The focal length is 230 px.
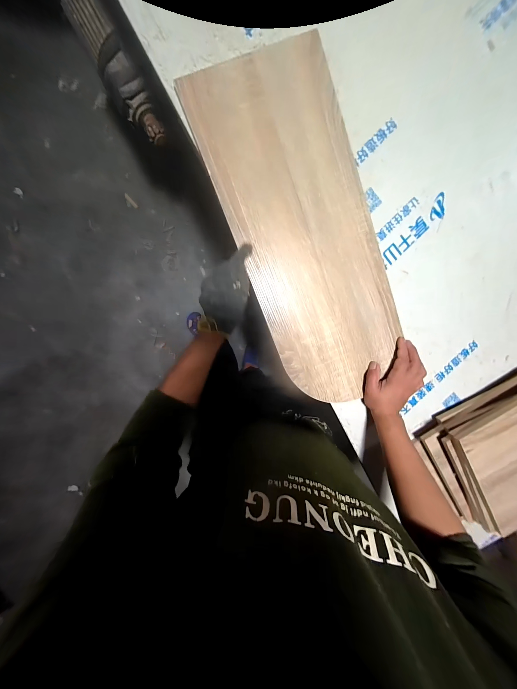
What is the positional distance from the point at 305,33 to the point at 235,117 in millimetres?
165

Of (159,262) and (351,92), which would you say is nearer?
(351,92)

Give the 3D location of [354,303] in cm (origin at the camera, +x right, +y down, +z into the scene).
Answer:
(17.4, -7.6, 41.1)

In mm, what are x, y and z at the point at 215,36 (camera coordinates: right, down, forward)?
(-67, -479, 350)

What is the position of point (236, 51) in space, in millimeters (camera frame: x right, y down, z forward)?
(-34, -459, 353)

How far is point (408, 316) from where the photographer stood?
43.6 cm

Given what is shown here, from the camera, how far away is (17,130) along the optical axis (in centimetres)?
102.6

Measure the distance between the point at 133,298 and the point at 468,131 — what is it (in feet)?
4.181

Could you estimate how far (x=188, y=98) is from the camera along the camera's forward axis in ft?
1.125

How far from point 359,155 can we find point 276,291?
0.891 feet

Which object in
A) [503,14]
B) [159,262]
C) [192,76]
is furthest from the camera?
[159,262]

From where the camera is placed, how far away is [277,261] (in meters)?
0.390

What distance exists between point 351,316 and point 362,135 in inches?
12.16

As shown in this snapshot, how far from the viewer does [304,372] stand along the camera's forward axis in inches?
16.60

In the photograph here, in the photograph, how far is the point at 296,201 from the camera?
378 mm

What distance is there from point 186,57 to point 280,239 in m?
0.306

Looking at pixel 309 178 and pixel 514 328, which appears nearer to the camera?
pixel 309 178

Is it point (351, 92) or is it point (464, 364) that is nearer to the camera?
point (351, 92)

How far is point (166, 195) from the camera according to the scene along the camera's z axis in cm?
110.4

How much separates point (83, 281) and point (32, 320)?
1.034ft

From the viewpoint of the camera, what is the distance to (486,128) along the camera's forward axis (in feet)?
1.307

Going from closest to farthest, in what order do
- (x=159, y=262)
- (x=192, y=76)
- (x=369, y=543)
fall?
(x=369, y=543), (x=192, y=76), (x=159, y=262)

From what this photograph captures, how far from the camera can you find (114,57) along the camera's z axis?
1.614 ft
